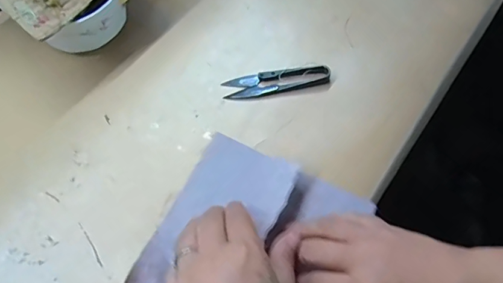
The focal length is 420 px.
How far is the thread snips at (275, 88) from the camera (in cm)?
39.1
